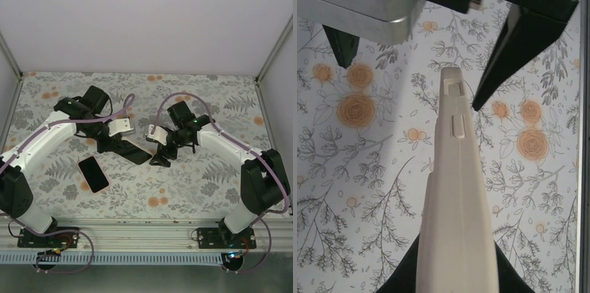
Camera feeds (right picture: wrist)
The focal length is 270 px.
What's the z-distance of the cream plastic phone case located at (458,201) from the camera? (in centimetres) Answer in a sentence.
The image puts the cream plastic phone case located at (458,201) at a depth of 7.0 centimeters.
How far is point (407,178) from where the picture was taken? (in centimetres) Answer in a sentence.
Seen from the camera, point (407,178) lies at a depth of 27.8 centimeters.
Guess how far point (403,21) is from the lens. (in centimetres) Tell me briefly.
Point (403,21) appears at a camera distance of 7.5 centimeters.
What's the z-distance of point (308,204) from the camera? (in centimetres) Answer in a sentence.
Relative to the camera, point (308,204) sits at a depth of 25.7 centimeters.
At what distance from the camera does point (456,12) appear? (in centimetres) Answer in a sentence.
From the viewpoint of this photo, point (456,12) is 33.0 centimeters away.
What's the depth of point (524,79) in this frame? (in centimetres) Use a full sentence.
The distance from the camera to point (524,79) comes out to 32.7 centimeters.
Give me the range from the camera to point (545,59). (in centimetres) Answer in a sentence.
Relative to the camera, point (545,59) sits at a depth of 33.9 centimeters.
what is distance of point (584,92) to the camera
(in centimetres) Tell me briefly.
The distance between the lens and point (584,92) is 33.9 centimeters.
